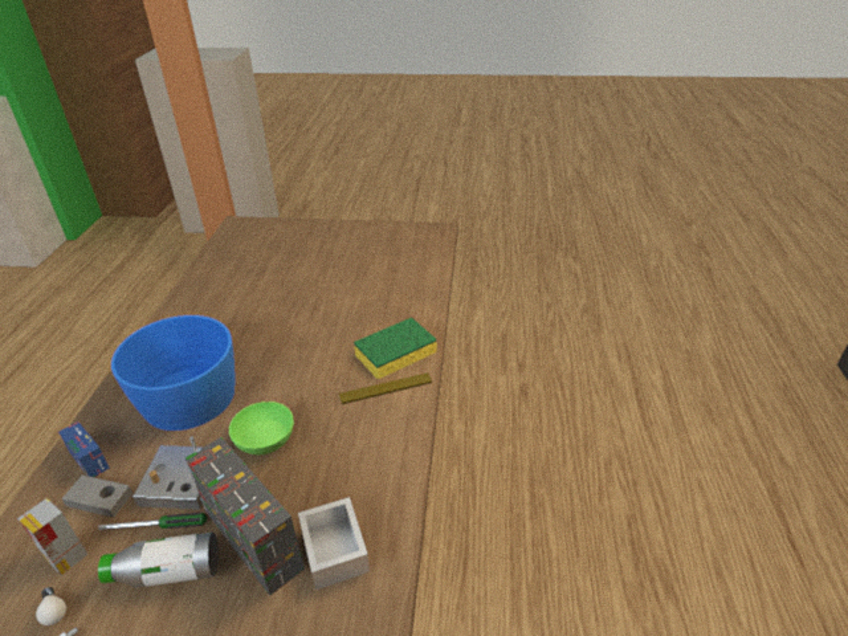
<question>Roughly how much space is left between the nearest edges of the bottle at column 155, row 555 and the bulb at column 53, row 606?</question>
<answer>about 1.5 inches</answer>
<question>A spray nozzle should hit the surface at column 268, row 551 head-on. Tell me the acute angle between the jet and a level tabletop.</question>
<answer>about 0 degrees</answer>
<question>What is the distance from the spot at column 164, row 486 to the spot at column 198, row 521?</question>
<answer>about 2.7 inches</answer>
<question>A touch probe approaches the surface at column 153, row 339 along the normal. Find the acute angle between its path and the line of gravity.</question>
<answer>about 84 degrees</answer>
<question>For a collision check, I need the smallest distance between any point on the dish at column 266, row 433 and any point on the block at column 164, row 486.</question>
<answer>about 0.8 inches</answer>
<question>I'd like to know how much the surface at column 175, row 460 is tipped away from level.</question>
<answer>about 0 degrees</answer>
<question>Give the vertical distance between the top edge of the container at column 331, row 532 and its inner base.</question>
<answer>about 1.1 inches</answer>
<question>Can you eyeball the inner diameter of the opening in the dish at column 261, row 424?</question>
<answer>about 3.2 inches</answer>
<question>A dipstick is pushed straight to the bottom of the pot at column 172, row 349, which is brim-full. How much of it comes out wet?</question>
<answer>about 3.5 inches</answer>
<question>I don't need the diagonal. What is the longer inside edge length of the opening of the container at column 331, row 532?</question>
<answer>about 2.5 inches</answer>
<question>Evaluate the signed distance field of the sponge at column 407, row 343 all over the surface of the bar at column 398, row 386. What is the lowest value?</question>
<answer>about 0.5 inches</answer>
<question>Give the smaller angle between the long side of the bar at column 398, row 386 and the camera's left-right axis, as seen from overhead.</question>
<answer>about 18 degrees</answer>
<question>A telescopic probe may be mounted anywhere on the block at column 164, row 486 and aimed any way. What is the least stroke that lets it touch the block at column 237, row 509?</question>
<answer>about 0.3 inches</answer>
